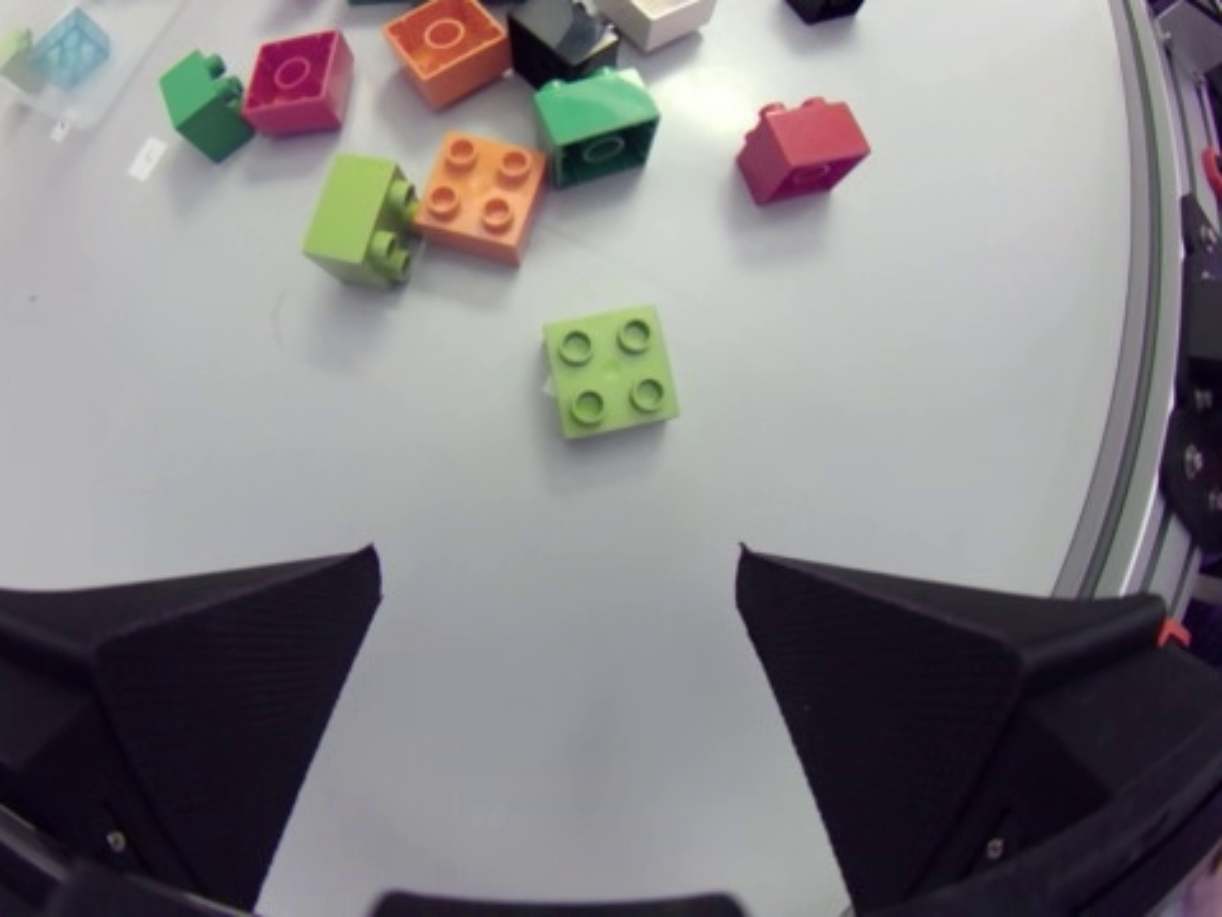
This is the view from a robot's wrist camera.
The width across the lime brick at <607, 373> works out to 0.033 m.
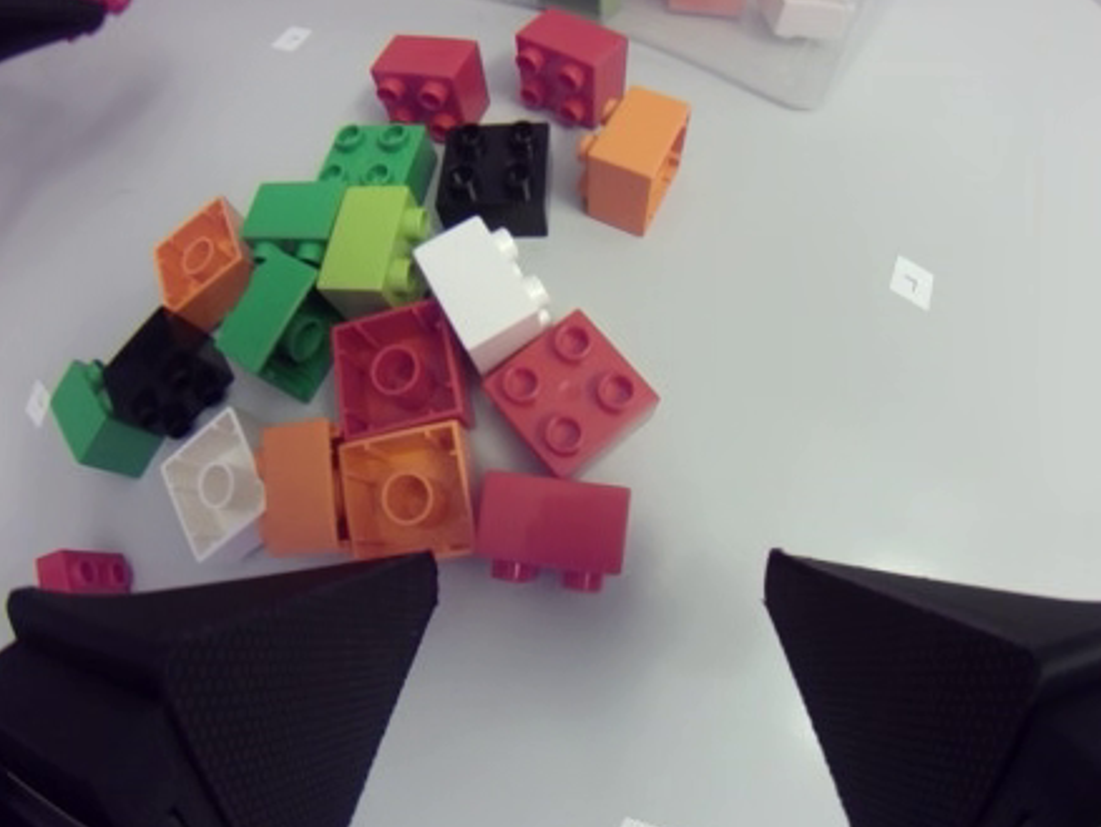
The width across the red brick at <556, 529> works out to 0.021 m.
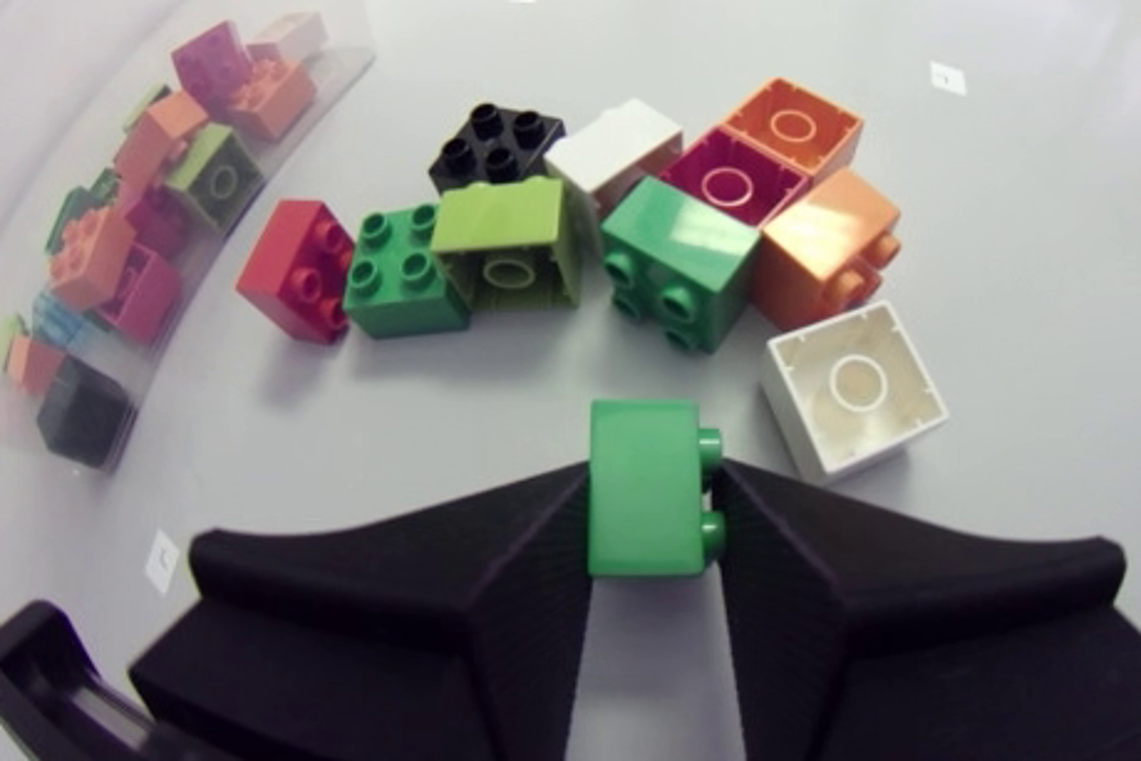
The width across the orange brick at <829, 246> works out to 0.027 m.
